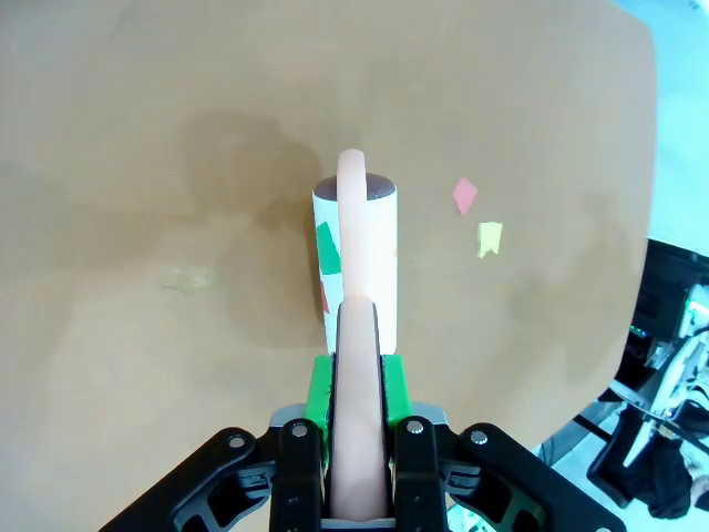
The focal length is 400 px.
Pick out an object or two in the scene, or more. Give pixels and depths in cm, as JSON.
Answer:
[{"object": "pink scrap", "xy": [464, 196], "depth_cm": 27.9}, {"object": "roller", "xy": [355, 255], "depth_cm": 16.2}]

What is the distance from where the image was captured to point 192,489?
0.087 m

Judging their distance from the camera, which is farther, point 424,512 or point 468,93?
point 468,93

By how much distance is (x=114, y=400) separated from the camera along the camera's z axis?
0.654 ft

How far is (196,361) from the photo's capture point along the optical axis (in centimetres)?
21.9

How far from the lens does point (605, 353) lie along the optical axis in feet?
1.711

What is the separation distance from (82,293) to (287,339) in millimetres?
125

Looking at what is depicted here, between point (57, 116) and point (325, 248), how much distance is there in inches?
5.86

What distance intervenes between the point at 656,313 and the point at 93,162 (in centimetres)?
162.9

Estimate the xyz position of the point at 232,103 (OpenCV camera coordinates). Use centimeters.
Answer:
(-6.2, -8.6, 18.6)

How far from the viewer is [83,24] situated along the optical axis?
13.5 cm

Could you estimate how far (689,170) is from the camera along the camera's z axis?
823 mm

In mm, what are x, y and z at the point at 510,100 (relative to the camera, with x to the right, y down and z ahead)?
(120, -132, 274)

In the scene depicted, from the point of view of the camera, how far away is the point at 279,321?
239mm

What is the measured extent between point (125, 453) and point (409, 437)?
0.671 feet

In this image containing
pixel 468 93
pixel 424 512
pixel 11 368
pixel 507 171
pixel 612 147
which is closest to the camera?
pixel 424 512

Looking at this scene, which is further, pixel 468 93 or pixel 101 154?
pixel 468 93

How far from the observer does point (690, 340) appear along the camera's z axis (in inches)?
45.99
